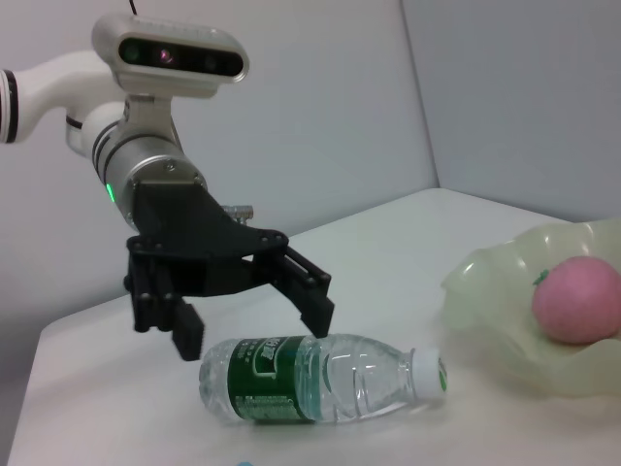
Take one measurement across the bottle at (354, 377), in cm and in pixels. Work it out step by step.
True span ~ 18.1 cm
Edges: (199, 384), (445, 374)
Span in the image = sqrt((445 - 199)**2 + (384 - 374)**2) = 246 px
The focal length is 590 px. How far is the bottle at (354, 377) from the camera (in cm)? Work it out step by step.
Distance from the camera = focal length * true span / span in the image = 590 * 18.1 / 246 = 43.4 cm
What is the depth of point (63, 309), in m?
0.808
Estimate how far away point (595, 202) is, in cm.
62.5
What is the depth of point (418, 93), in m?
0.872
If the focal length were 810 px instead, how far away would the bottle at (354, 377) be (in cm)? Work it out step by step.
Distance from the camera = focal length * true span / span in the image = 810 * 18.1 / 246 = 59.6 cm
